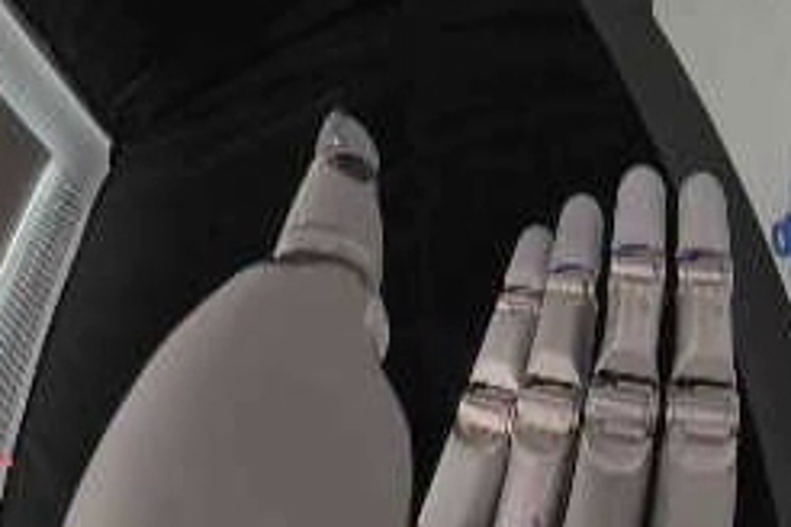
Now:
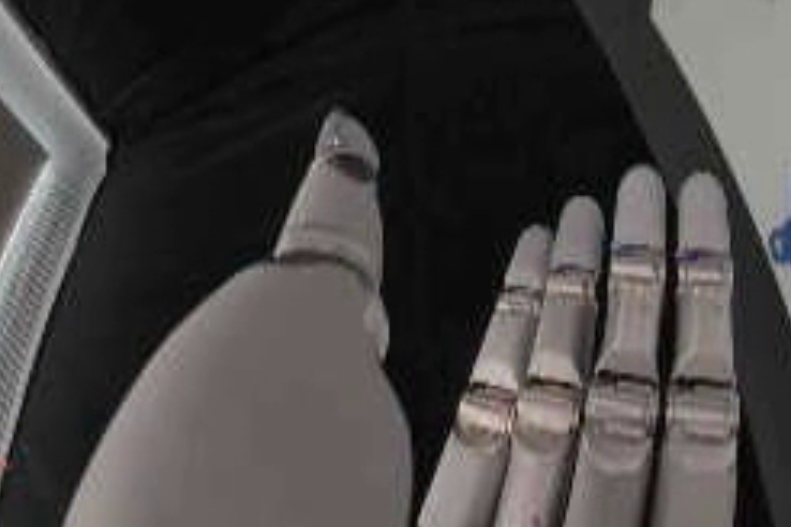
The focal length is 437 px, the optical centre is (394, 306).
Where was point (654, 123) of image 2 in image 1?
[656, 120]
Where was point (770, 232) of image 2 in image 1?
[772, 226]
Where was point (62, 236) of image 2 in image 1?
[64, 235]
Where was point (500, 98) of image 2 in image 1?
[501, 95]
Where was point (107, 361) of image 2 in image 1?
[110, 360]
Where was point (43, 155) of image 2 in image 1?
[46, 155]
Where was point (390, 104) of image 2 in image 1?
[392, 102]
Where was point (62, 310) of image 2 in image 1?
[64, 309]
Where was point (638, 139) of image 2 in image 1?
[639, 136]
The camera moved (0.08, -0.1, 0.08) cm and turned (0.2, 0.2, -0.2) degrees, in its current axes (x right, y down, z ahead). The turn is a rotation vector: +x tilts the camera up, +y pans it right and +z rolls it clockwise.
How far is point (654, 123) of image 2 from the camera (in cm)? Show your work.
Match in image 1: (656, 120)
Lens distortion: too large to triangulate
Depth ≈ 34.3 cm
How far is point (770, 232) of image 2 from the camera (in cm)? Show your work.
Match in image 1: (772, 226)
Lens distortion: too large to triangulate
Depth ≈ 19.9 cm
